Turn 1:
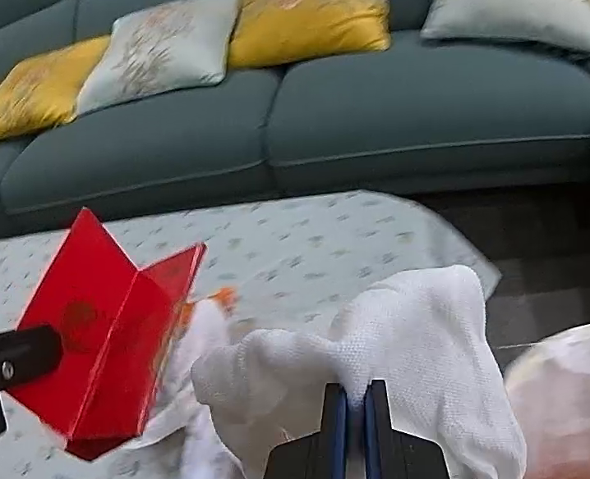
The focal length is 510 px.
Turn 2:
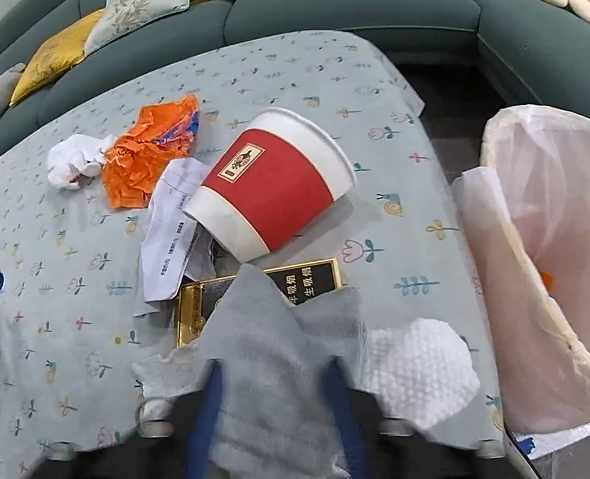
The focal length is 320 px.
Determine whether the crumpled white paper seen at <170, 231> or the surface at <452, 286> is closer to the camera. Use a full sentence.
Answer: Depth-wise, of the crumpled white paper seen at <170, 231> and the surface at <452, 286>, the nearer is the surface at <452, 286>.
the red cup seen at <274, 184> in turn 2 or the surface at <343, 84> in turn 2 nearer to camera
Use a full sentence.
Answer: Between the red cup seen at <274, 184> in turn 2 and the surface at <343, 84> in turn 2, the one more in the foreground is the red cup seen at <274, 184> in turn 2.
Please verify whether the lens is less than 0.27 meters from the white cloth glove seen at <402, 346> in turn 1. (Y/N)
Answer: Y.
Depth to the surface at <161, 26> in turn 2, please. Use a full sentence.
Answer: The scene depth at the surface at <161, 26> in turn 2 is 0.756 meters.
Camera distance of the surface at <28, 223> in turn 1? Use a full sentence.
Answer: The camera is separated from the surface at <28, 223> in turn 1 by 1.137 meters.
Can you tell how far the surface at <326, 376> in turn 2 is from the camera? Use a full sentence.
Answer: Along the camera's viewing axis, the surface at <326, 376> in turn 2 is 0.108 meters out.
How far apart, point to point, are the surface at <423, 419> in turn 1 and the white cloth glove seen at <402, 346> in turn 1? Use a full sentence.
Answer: The surface at <423, 419> in turn 1 and the white cloth glove seen at <402, 346> in turn 1 sit about 0.020 meters from each other.
